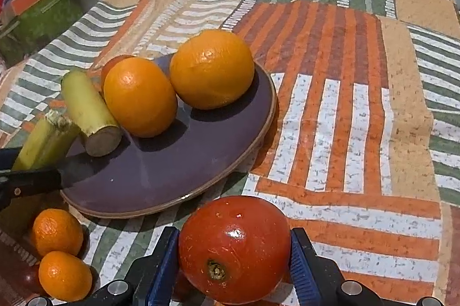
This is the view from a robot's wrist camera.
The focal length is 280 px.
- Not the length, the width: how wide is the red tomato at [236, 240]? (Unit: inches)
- I'd say 1.7 in.
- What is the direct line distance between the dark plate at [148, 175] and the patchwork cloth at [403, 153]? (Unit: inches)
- Somewhere around 7.1 in.
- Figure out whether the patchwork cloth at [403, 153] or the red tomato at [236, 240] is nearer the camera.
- The red tomato.
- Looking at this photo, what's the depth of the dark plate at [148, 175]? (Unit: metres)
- Roughly 0.192 m.
